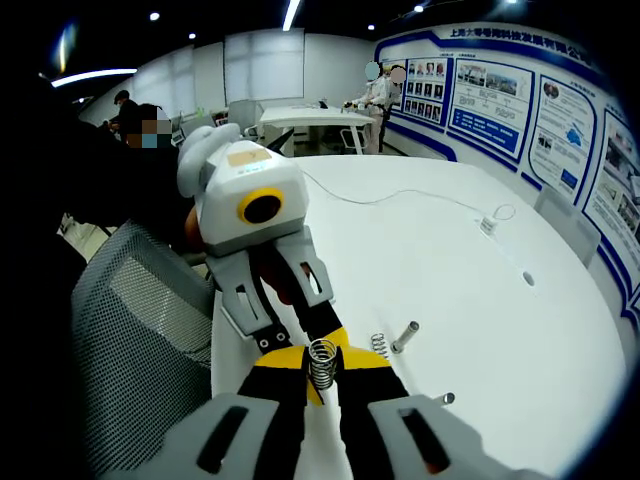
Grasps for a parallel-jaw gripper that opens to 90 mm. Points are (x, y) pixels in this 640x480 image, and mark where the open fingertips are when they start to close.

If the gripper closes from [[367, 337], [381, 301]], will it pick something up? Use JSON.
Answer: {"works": false, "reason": "misses"}

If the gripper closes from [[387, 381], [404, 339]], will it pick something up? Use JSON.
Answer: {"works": false, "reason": "finger_hits_object"}

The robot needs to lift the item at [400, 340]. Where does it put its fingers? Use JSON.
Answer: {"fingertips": [[393, 325], [415, 352]]}

